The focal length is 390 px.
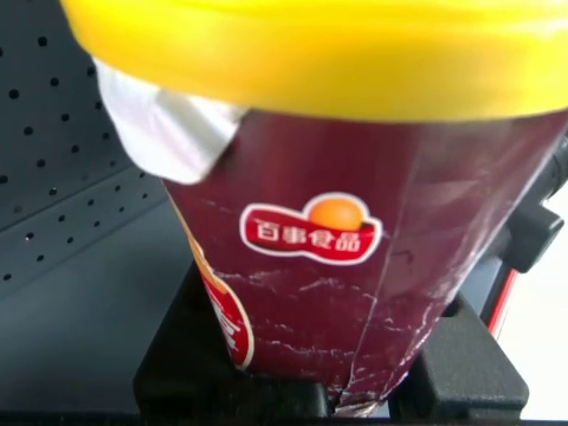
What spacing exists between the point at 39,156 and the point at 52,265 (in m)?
0.091

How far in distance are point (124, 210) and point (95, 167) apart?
0.054 metres

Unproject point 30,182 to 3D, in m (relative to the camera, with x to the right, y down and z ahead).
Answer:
(-0.169, -0.020, 0.252)

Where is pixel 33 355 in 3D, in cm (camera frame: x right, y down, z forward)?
(-16.3, 9.3, 24.4)

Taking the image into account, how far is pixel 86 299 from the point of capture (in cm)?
28.1

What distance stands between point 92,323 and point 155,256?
0.075 m

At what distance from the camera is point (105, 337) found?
262mm

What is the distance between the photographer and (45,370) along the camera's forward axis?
0.239 metres

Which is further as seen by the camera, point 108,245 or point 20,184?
point 108,245

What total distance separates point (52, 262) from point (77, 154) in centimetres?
8.8

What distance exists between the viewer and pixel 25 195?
25.3cm

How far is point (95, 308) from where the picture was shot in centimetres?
27.7

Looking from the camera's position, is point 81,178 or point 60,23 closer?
point 60,23

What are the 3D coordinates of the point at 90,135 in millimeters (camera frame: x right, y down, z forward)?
(-139, -56, 273)

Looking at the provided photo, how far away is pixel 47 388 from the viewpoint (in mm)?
231

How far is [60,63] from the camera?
0.764 ft

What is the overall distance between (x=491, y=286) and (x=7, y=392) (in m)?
0.386

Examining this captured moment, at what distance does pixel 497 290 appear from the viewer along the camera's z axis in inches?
14.11

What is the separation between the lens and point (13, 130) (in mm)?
228

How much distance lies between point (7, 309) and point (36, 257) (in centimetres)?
4.0
